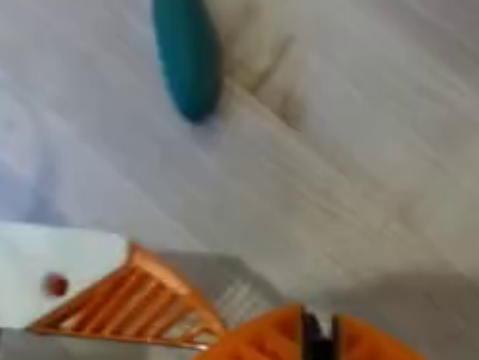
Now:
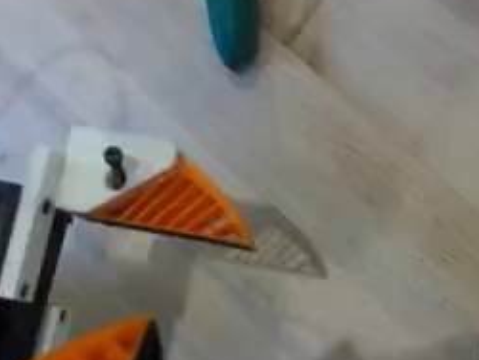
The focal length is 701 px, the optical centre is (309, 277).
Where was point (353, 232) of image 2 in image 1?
[332, 310]
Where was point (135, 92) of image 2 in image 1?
[74, 142]
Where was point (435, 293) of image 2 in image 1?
out of view
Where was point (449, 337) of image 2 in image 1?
out of view
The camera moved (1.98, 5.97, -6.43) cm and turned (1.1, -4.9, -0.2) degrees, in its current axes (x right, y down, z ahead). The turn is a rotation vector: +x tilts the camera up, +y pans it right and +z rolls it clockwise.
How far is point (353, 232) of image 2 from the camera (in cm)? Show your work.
Match in image 1: (332, 310)
Lens distortion: small
Corrected for the turn = (332, 310) rotated by (-1.1, 4.9, 0.2) degrees = (392, 324)
Disparity in y = 324 - 232 = 92 px
Pixels from centre = 324 - 277 = 47 px
Depth = (focal length · move down - pixels from centre · move ahead) / disparity = (701 · 5.97 - 47 · (-6.43)) / 92 = (4184.97 - (-302.21)) / 92 = 4487.18 / 92 = 48.8 cm
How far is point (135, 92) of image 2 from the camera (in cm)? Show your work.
Match in image 1: (74, 142)
Lens distortion: small
Corrected for the turn = (74, 142) rotated by (-1.1, 4.9, 0.2) degrees = (140, 158)
Disparity in y = 158 - 92 = 66 px
Pixels from centre = 158 - 277 = -119 px
Depth = (focal length · move down - pixels from centre · move ahead) / disparity = (701 · 5.97 - (-119) · (-6.43)) / 66 = (4184.97 - 765.17) / 66 = 3419.8 / 66 = 51.8 cm
